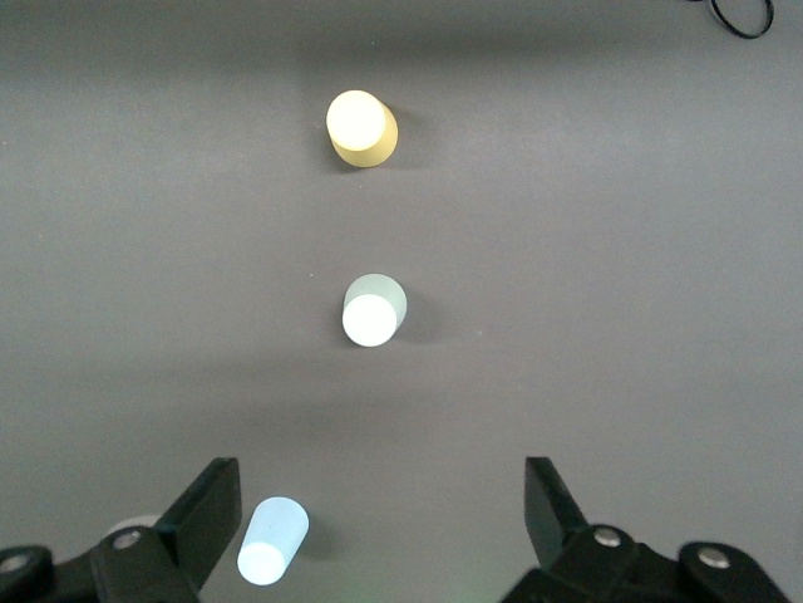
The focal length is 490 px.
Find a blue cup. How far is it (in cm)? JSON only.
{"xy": [272, 540], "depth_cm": 57.0}
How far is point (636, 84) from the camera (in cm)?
54.0
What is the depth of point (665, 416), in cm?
61.3
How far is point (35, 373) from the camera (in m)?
0.618
